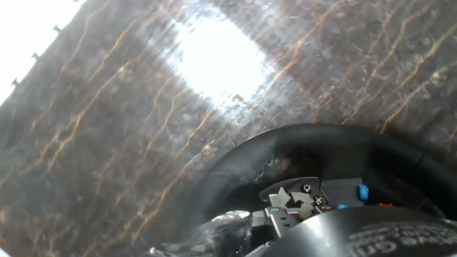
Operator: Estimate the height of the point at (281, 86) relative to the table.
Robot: ~0.0 inches.
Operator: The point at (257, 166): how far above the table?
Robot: ~4.4 inches.
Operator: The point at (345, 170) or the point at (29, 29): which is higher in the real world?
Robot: The point at (345, 170).
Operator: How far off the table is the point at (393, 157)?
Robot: ~3.9 inches.
